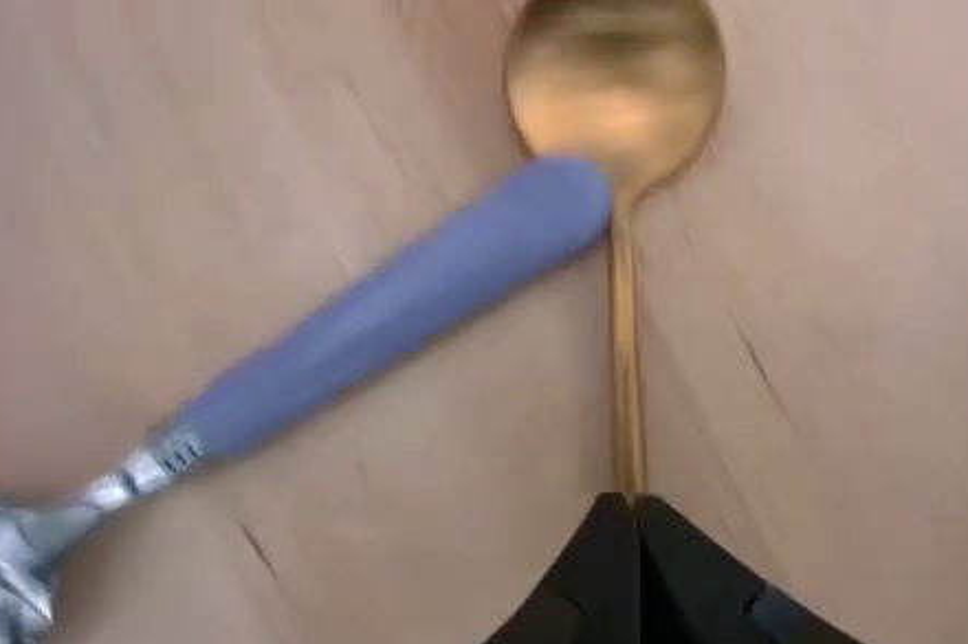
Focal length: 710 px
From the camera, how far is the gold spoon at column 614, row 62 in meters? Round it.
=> 0.13
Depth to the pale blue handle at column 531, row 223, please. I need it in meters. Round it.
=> 0.13
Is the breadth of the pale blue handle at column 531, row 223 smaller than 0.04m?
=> yep
